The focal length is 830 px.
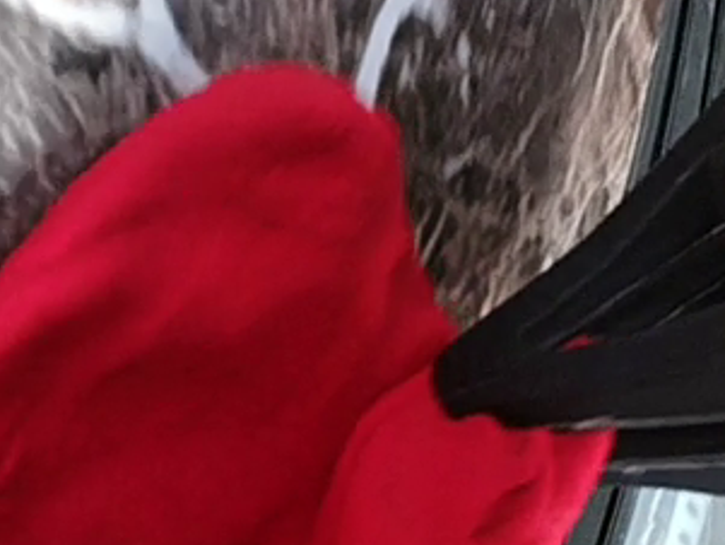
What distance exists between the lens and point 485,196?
0.532 ft

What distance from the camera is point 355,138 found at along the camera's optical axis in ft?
0.38

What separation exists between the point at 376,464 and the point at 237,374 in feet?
0.07

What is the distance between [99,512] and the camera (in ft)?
0.30

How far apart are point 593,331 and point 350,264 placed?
0.04 meters

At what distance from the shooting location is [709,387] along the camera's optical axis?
0.10 meters

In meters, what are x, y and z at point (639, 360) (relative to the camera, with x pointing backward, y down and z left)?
(-0.107, 0.012, -0.037)

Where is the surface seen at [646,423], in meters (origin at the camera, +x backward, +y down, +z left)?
(-0.109, 0.021, -0.039)

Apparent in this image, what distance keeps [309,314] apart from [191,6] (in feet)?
0.15

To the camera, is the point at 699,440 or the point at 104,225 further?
the point at 699,440

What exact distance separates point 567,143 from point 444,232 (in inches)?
2.12

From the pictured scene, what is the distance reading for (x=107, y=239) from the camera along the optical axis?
0.296ft

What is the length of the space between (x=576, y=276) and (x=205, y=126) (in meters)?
0.06

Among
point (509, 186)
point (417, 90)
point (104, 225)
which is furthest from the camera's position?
point (509, 186)

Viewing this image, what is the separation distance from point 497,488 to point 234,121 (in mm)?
60

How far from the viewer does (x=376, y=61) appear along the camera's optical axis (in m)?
0.14

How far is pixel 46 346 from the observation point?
8.5cm

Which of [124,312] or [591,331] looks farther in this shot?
[591,331]

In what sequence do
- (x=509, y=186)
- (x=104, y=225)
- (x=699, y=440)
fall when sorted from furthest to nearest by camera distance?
1. (x=509, y=186)
2. (x=699, y=440)
3. (x=104, y=225)

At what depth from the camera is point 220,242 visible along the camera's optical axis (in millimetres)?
102

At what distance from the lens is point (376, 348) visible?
0.12 meters

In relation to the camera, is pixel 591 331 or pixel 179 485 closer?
pixel 179 485

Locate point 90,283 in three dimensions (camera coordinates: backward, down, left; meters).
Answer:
(-0.088, 0.001, 0.030)
